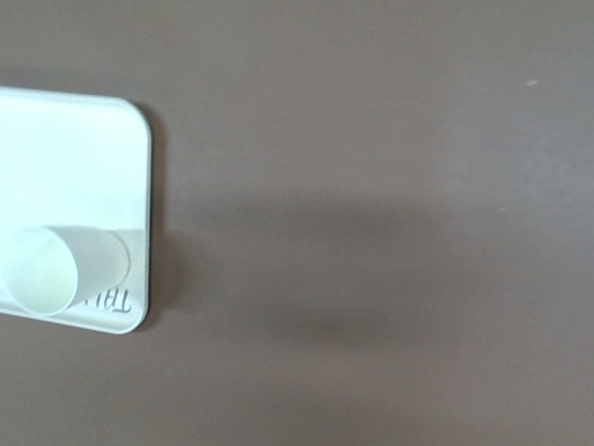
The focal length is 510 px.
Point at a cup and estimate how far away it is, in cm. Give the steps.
Pixel: (57, 267)
Opposite edges: (66, 226), (66, 308)
Size in pixels = 308 - 226 = 82 px
Actual size ≈ 6.8 cm
Distance = focal length · actual size / size in pixels = 510 · 6.8 / 82 = 42.3 cm
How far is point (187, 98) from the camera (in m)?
0.45
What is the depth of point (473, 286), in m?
0.43
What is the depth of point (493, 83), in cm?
39.9
